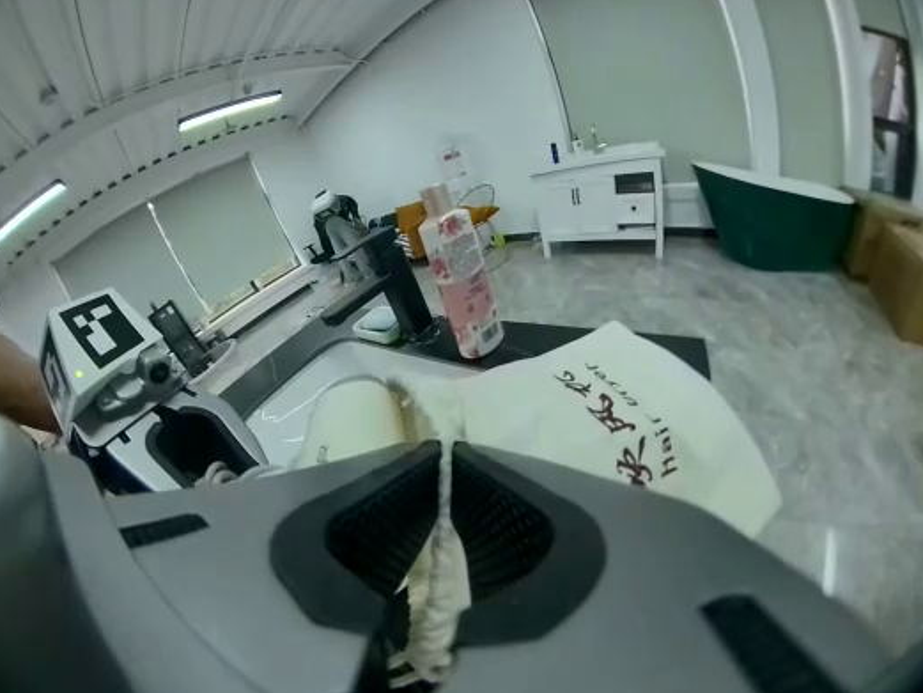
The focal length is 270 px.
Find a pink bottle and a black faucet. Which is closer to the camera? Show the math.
Pink bottle: at (449, 234), depth ≈ 27.1 cm
Black faucet: at (394, 279), depth ≈ 38.5 cm
Compare the depths: 27.1 < 38.5
Closer to the camera: pink bottle
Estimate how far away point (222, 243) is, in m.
3.379
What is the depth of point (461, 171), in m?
2.648
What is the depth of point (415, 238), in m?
2.982
